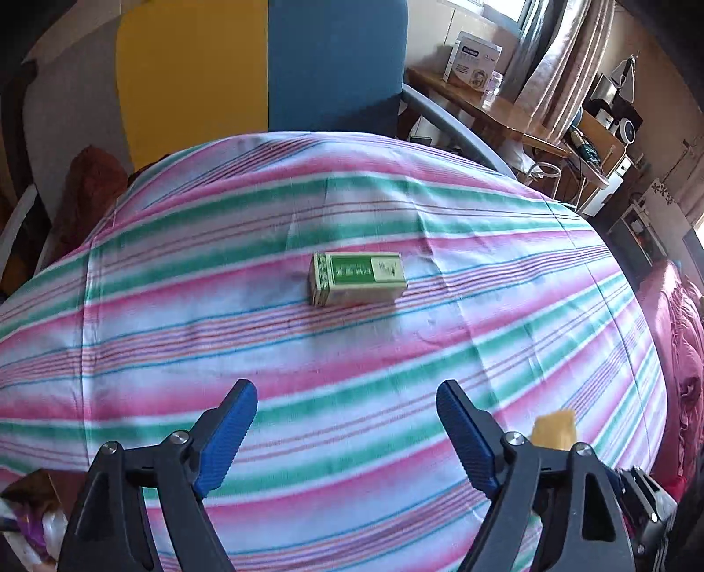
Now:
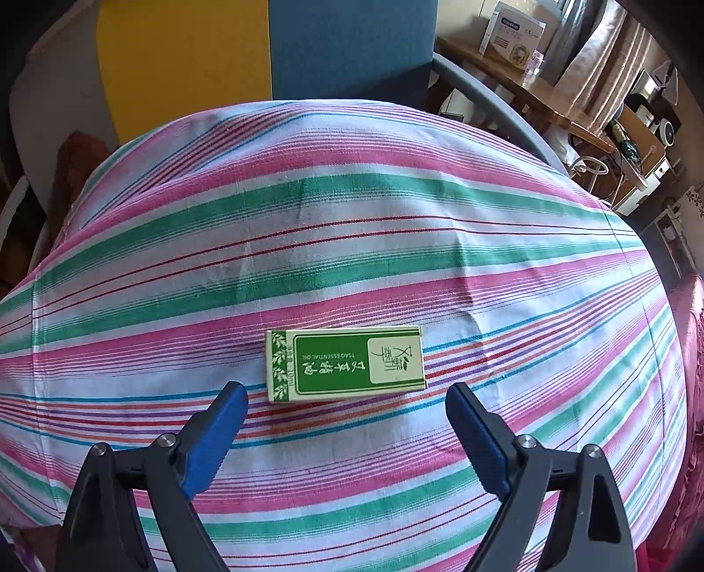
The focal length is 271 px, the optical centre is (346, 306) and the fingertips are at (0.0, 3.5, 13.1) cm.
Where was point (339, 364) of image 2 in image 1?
[356, 270]
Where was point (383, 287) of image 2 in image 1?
[375, 241]
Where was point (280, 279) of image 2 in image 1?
[314, 235]
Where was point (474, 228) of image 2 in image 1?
[430, 210]
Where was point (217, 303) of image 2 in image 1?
[271, 251]
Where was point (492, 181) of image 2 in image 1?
[441, 181]
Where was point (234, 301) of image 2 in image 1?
[284, 249]
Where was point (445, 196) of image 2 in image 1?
[409, 190]
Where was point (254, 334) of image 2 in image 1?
[299, 268]
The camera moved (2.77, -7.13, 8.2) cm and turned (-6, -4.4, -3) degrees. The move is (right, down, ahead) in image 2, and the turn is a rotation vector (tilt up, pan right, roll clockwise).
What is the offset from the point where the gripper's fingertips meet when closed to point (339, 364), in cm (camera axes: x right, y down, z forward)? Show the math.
In image 1: (356, 270)
Lens distortion: small
Corrected for the turn = (356, 270) rotated by (6, 4.4, 3) degrees = (380, 241)
Parallax in y = 241 - 364 = -123 px
Pixels from centre = 241 - 306 = -65 px
Depth = (focal length * move down - pixels from centre * move ahead) / parallax = (271 * (-7.13) - (-65) * 8.2) / (-123) = (-1932.23 - (-533)) / (-123) = -1399.23 / (-123) = 11.4 cm
Right of the camera = (x - centre x) * depth / focal length = (339 - 346) * 11.4 / 271 = -0.3 cm
Down from the camera = (y - centre y) * depth / focal length = (364 - 306) * 11.4 / 271 = 2.4 cm
From the fingertips = (right, down, depth) - fingertips = (-0.3, 2.4, 11.4) - (0.0, 3.5, 13.1) = (-0.3, -1.1, -1.7) cm
Between the fingers? maybe
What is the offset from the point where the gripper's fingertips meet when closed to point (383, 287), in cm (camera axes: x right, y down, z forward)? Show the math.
In image 1: (375, 241)
Lens distortion: small
Corrected for the turn = (375, 241) rotated by (6, 4.4, 3) degrees = (402, 211)
Parallax in y = 211 - 287 = -76 px
Pixels from centre = 211 - 306 = -95 px
Depth = (focal length * move down - pixels from centre * move ahead) / parallax = (271 * (-7.13) - (-95) * 8.2) / (-76) = (-1932.23 - (-779)) / (-76) = -1153.23 / (-76) = 15.2 cm
Right of the camera = (x - centre x) * depth / focal length = (383 - 346) * 15.2 / 271 = 2.1 cm
Down from the camera = (y - centre y) * depth / focal length = (287 - 306) * 15.2 / 271 = -1.1 cm
From the fingertips = (right, down, depth) - fingertips = (2.1, -1.1, 15.2) - (0.0, 3.5, 13.1) = (2.1, -4.6, 2.1) cm
Between the fingers? no
